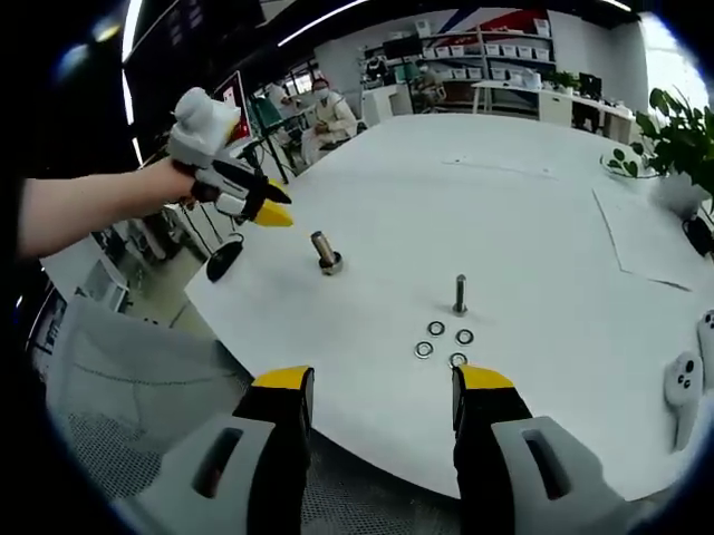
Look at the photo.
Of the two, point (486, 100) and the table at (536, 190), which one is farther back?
Looks like point (486, 100).

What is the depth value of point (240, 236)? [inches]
It's roughly 21.1 in from the lens.

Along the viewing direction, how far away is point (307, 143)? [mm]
It's about 2291 mm away.

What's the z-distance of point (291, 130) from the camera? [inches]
The depth is 106.5 in.

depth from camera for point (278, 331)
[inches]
Around 11.8 in.

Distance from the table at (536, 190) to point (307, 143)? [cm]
I get 250.3 cm.

